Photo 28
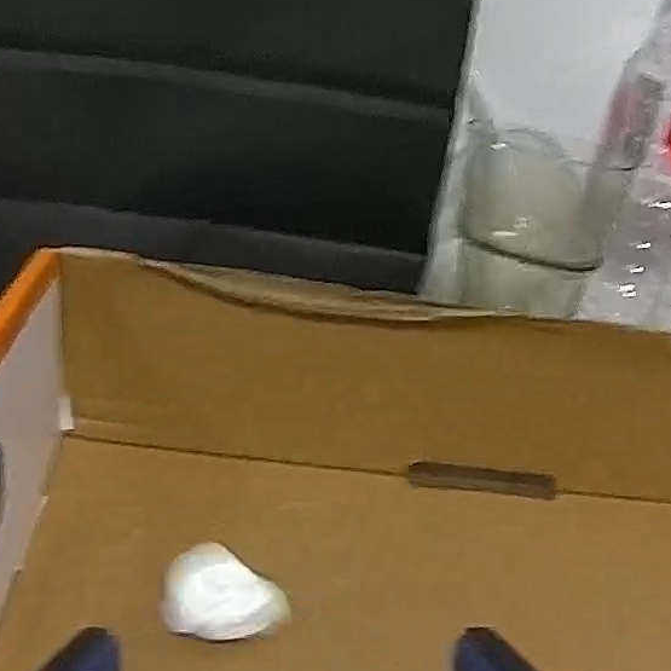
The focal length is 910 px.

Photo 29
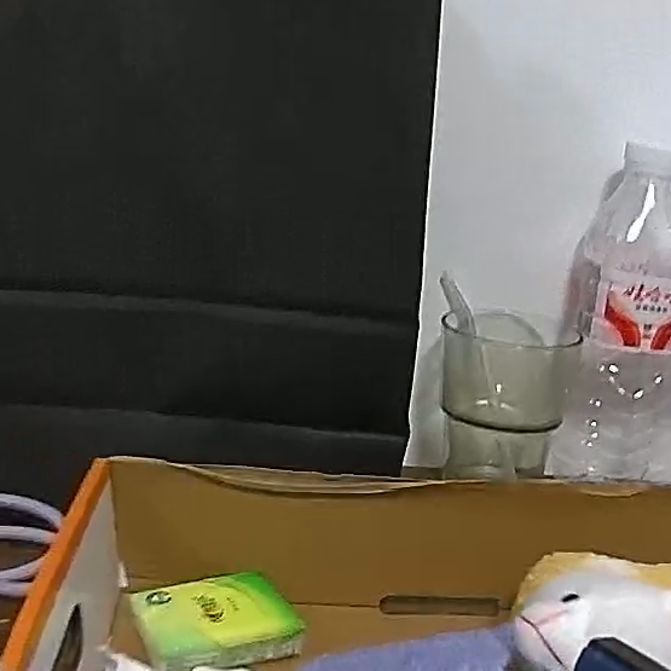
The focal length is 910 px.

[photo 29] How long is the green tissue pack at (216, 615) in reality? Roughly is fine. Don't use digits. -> Sixty-nine millimetres.
